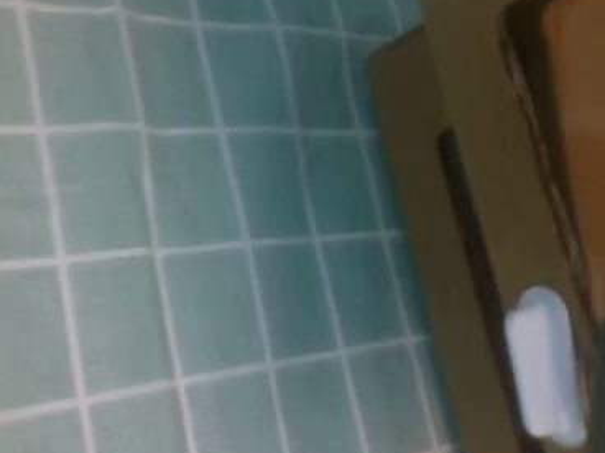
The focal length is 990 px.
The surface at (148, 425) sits 14 in from the camera.
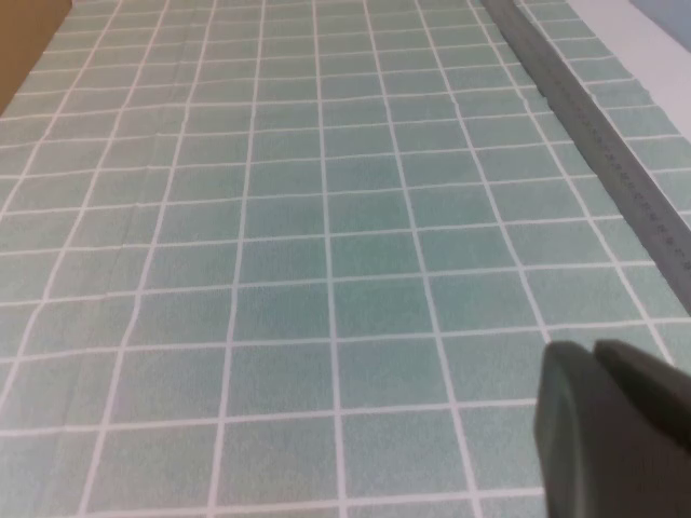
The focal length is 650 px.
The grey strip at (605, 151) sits 17 in from the camera.
